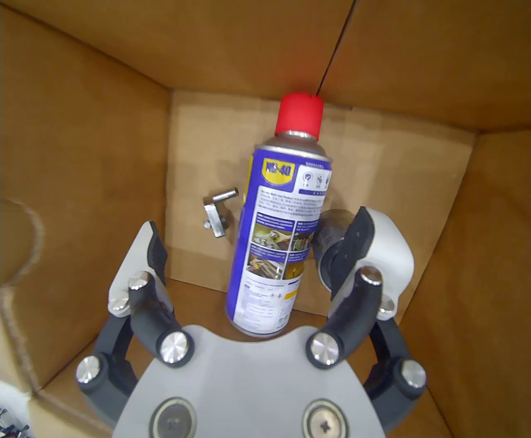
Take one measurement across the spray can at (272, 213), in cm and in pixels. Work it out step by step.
Real span ≈ 6.0 cm
Edges: (242, 207), (317, 222)
Span in the image = √((317 − 242)² + (222 − 207)²) = 76 px
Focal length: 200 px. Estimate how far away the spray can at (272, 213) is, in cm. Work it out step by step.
Distance = focal length × real span / span in the image = 200 × 6.0 / 76 = 15.8 cm
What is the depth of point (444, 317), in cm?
15.7
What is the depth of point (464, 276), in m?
0.151
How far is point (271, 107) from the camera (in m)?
0.185
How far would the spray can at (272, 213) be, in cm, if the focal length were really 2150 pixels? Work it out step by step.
Distance = focal length × real span / span in the image = 2150 × 6.0 / 76 = 169.7 cm
